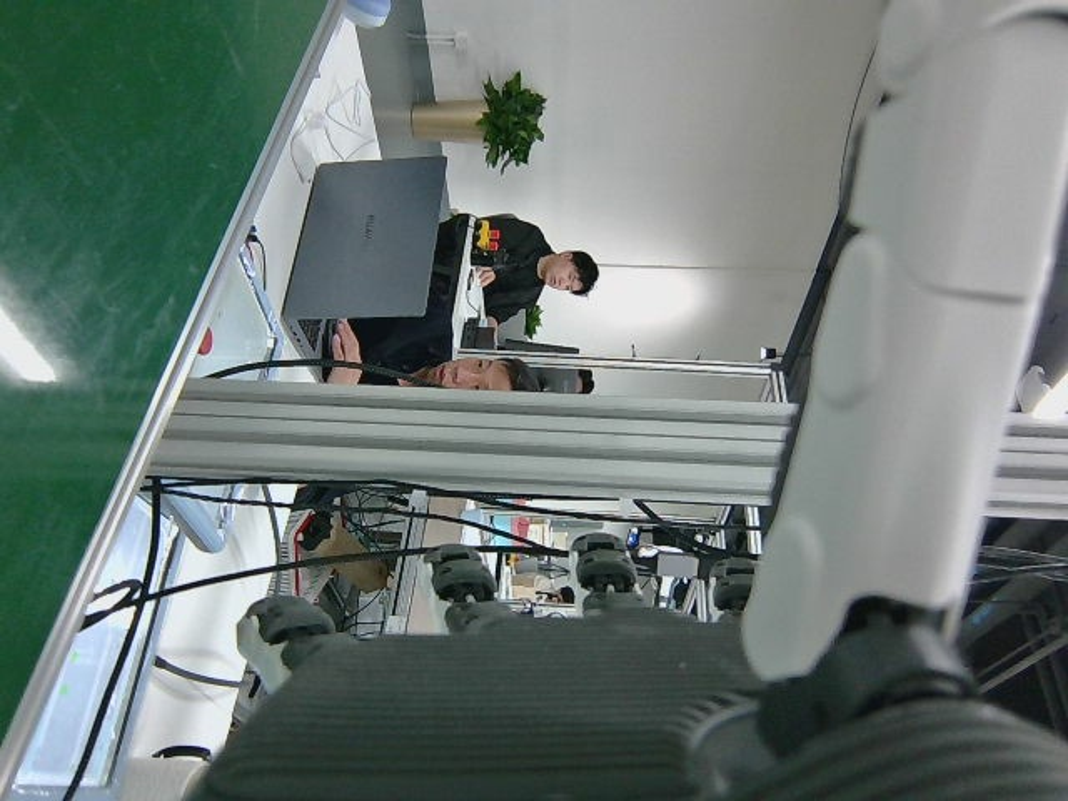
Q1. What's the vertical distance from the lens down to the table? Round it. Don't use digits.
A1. seventeen centimetres

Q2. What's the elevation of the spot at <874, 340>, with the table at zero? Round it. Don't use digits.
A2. twenty centimetres

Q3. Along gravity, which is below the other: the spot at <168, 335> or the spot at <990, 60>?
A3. the spot at <168, 335>

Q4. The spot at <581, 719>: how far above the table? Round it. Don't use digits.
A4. eighteen centimetres

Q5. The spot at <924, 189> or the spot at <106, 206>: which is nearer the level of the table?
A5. the spot at <106, 206>

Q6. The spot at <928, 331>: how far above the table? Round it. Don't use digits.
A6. twenty-one centimetres

